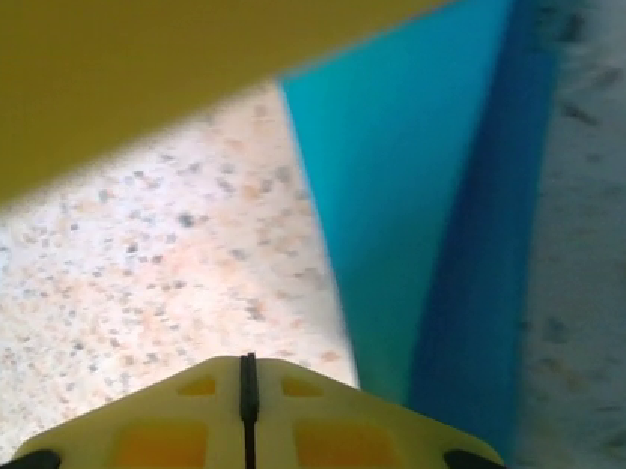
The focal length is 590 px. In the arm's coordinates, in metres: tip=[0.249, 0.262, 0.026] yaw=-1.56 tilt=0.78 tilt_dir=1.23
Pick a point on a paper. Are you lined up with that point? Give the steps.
Paper: at (420, 179)
Where the gripper would land, going straight down: (320, 344)
Gap right in the picture ≈ 0.017 m
Gap up in the picture ≈ 0.033 m
Picture right, in the arm's axes = (cos(yaw), sin(yaw)) = (cos(-1.56), sin(-1.56)) = (0.011, -1.000)
Picture up, in the arm's axes = (-sin(yaw), cos(yaw)) = (1.000, 0.011)
Move = gap right × picture right + gap up × picture up = 0.017 × (0.011, -1.000) + 0.033 × (1.000, 0.011) = (0.033, -0.017) m
Target = tip + move = (0.249, 0.262) + (0.033, -0.017) = (0.282, 0.245) m
Length of the move = √(0.033² + (-0.017)²) = 0.037 m
Lined up (within 0.02 m)? 0.037 ≥ 0.02, so no
